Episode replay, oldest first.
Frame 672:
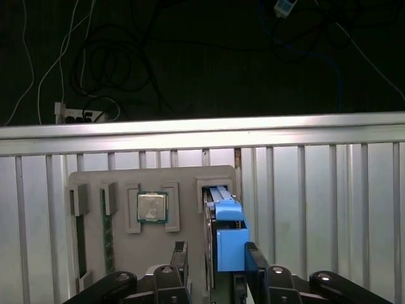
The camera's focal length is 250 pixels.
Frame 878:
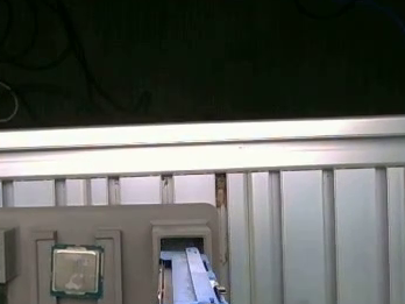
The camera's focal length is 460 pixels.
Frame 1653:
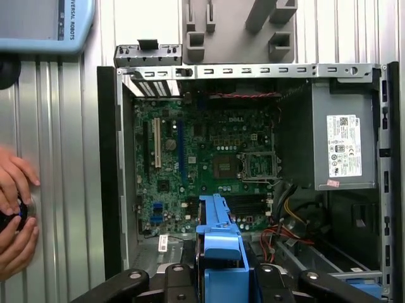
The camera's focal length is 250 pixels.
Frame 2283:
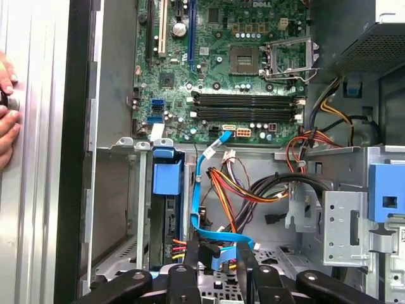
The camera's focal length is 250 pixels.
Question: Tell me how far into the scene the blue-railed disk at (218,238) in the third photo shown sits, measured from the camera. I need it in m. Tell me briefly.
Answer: Somewhere near 0.124 m.

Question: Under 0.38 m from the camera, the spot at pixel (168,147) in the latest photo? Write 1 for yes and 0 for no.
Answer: 1

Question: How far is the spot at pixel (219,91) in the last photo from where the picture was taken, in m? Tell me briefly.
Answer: I'd estimate 0.355 m.

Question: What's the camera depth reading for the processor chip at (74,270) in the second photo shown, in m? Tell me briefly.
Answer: Maybe 0.314 m.

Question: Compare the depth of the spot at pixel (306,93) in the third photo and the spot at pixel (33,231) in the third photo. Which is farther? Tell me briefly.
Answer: The spot at pixel (33,231) in the third photo, I'd say.

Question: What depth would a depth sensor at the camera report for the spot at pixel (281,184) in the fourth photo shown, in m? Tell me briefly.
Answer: The spot at pixel (281,184) in the fourth photo shown sits about 0.335 m away.

